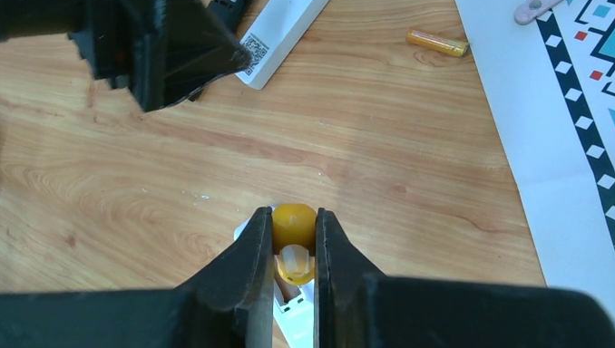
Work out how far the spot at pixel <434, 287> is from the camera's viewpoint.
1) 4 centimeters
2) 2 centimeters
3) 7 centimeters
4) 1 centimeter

1) 4 centimeters

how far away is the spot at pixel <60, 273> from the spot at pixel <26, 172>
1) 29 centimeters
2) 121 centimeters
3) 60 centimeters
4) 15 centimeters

4) 15 centimeters

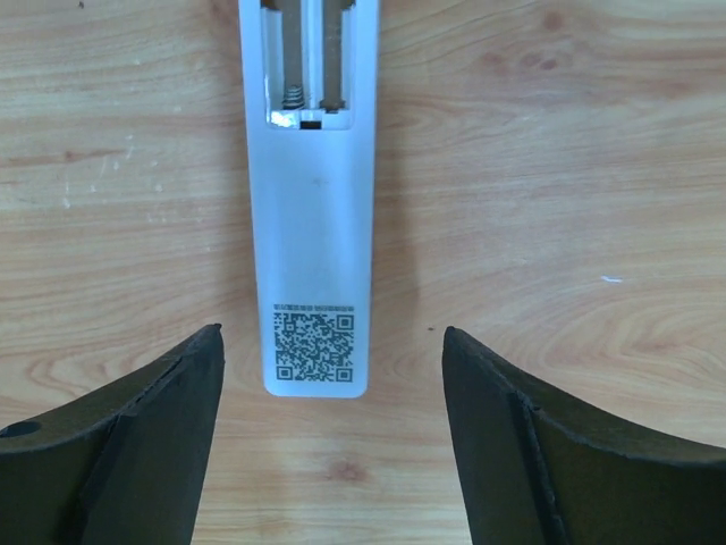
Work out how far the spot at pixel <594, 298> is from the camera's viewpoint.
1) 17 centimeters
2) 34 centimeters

1) 17 centimeters

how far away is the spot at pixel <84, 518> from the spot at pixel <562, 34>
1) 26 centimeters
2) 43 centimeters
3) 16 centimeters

3) 16 centimeters

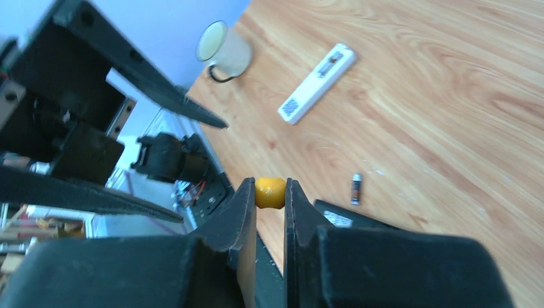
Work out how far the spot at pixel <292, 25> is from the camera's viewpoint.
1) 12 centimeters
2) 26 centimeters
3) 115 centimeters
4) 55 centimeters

4) 55 centimeters

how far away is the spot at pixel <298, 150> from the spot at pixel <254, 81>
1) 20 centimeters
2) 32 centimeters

1) 20 centimeters

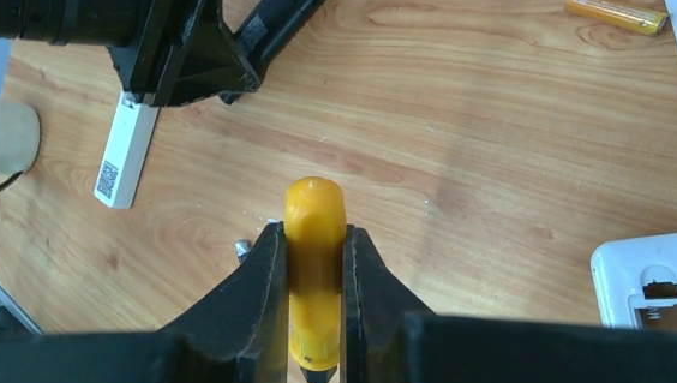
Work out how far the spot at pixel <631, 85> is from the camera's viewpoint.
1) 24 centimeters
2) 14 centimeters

1) 24 centimeters

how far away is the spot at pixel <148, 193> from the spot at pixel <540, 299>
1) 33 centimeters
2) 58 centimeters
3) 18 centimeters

1) 33 centimeters

